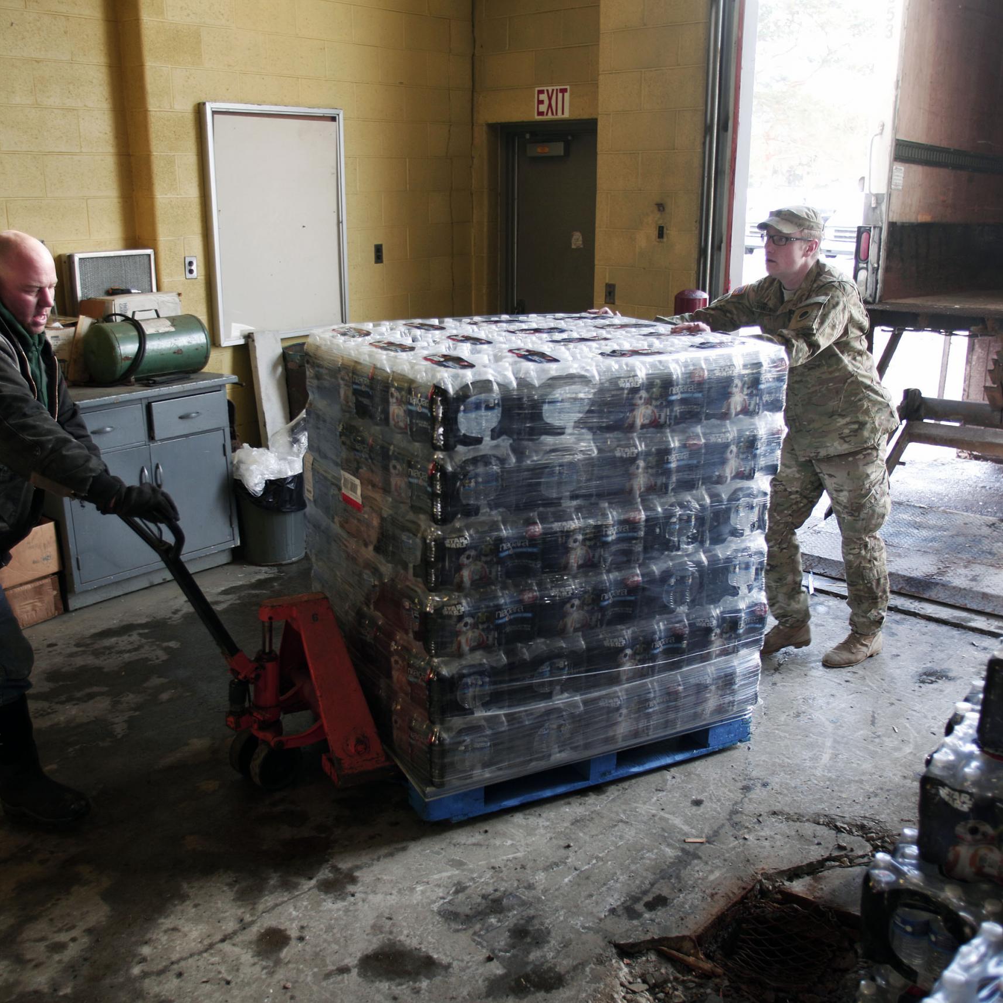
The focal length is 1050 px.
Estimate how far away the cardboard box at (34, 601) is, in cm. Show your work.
Opposite edges: (11, 609), (61, 594)
Actual span: about 28.0 cm
Span in pixels = sqrt((61 - 11)^2 + (609 - 594)^2) = 52 px
Distance = focal length * actual span / span in pixels = 1050 * 28.0 / 52 = 565.4 cm
